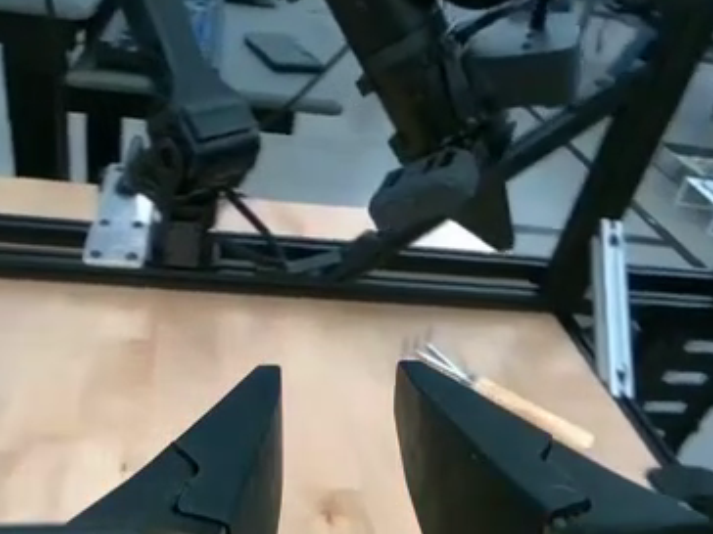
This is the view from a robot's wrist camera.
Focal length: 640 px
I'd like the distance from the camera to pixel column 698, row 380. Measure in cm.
70.8
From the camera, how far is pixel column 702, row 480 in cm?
47.8
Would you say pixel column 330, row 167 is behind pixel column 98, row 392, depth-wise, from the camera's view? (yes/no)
yes
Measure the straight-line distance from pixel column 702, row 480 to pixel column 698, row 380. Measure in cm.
25.7
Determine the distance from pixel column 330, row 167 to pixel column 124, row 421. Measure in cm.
248.8
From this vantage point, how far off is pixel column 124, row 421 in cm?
40.7
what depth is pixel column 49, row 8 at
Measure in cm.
68.9
